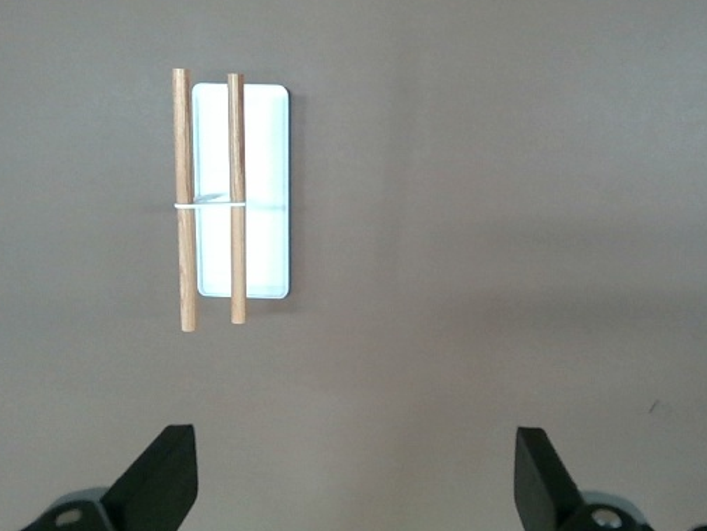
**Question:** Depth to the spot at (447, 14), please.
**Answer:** 57.9 centimeters

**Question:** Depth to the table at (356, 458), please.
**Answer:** 68.3 centimeters

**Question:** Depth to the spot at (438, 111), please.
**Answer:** 59.8 centimeters

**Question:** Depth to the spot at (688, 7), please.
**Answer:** 55.8 centimeters

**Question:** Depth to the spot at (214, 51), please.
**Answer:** 60.4 centimeters

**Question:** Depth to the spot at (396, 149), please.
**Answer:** 60.9 centimeters

